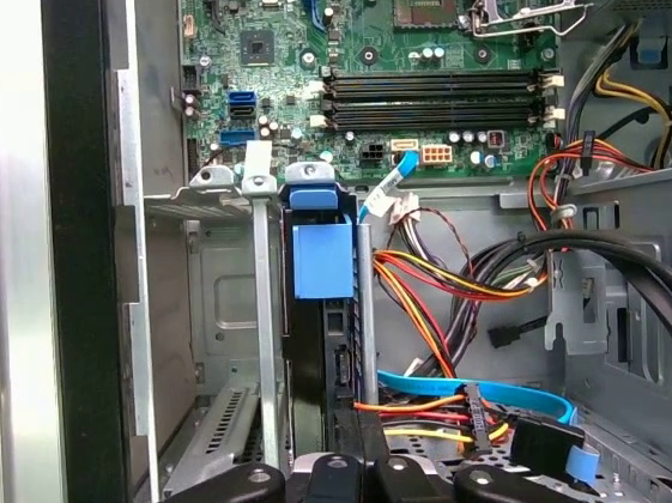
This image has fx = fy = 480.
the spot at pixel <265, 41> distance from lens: 0.305 m.
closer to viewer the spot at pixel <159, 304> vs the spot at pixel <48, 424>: The spot at pixel <159, 304>.
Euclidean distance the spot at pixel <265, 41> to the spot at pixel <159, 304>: 0.180 m.
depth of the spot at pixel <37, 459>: 0.321 m.
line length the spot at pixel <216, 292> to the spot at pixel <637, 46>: 0.338 m.
